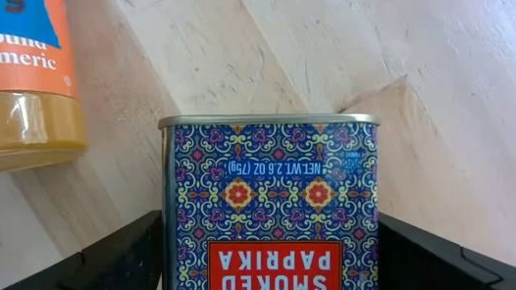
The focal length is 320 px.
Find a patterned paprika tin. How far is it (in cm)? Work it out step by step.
Pixel: (268, 223)
Edge pixels: (164, 234), (378, 231)
Apparent span = sqrt((378 - 164)^2 + (234 - 231)^2) = 214 px
True span: about 6.0 cm
Depth = focal length * true span / apparent span = 320 * 6.0 / 214 = 9.0 cm
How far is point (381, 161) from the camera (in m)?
0.135
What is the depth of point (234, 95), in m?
0.136
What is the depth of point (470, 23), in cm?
13.3
